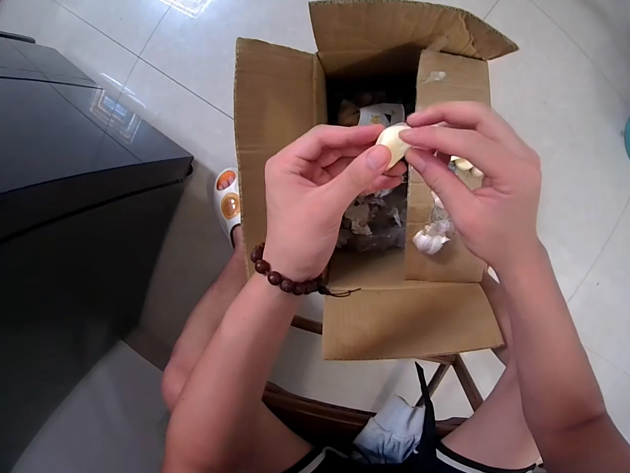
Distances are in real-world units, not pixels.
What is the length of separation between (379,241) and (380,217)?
7.9 centimetres

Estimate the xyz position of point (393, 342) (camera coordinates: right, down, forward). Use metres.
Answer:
(0.104, 0.148, 0.413)

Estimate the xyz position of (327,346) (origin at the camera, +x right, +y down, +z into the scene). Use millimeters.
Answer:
(13, 151, 419)

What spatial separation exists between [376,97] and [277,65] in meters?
0.259

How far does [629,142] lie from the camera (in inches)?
23.91

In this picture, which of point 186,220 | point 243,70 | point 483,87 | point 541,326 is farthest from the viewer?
point 186,220

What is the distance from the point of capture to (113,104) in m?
0.800

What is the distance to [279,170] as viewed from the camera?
235 mm

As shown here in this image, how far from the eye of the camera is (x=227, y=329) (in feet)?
0.833

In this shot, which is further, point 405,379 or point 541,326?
point 405,379

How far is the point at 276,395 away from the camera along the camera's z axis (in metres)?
0.471

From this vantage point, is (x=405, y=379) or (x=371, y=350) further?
(x=405, y=379)

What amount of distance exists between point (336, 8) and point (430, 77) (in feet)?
0.548

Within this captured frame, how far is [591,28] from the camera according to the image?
53.8 cm

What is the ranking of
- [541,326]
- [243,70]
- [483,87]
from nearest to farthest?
[541,326], [243,70], [483,87]

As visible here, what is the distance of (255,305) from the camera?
0.245m

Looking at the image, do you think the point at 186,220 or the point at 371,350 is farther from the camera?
the point at 186,220

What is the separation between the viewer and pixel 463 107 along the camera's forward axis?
7.22 inches

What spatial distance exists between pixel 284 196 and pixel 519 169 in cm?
16.4

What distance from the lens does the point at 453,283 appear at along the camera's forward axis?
502 mm

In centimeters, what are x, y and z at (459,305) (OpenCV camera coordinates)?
(22.2, 11.3, 45.4)

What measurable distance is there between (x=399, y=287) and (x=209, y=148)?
1.945ft

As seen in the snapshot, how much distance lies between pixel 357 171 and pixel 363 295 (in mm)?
313
